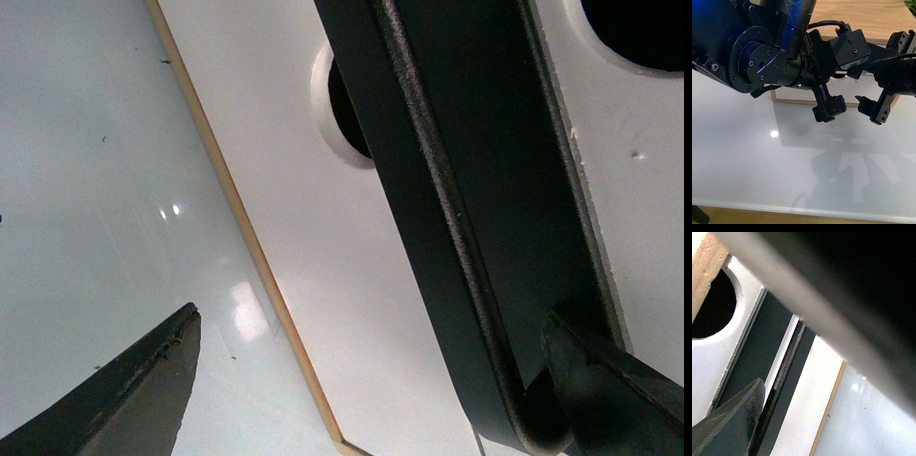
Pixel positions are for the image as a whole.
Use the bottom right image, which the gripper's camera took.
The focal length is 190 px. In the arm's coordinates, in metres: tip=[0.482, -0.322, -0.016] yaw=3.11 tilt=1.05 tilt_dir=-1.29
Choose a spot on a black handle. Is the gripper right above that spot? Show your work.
Black handle: at (785, 377)
Spot straight below the gripper: (885, 412)
Offset right in the image ≈ -0.018 m
Offset up in the image ≈ 0.000 m
Image right, in the arm's axes = (cos(yaw), sin(yaw)) = (cos(3.11), sin(3.11)) = (-1.000, 0.032)
Image up, in the arm's axes = (-sin(yaw), cos(yaw)) = (-0.032, -1.000)
Move = offset right * image right + offset up * image up = -0.018 * (-1.000, 0.032) + 0.000 * (-0.032, -1.000) = (0.018, -0.001) m
New position = tip + move = (0.482, -0.322) + (0.018, -0.001) = (0.500, -0.323) m
Length of the move = sqrt(0.018^2 + (-0.001)^2) = 0.018 m
Lined up (within 0.02 m)? 0.018 < 0.02, so yes
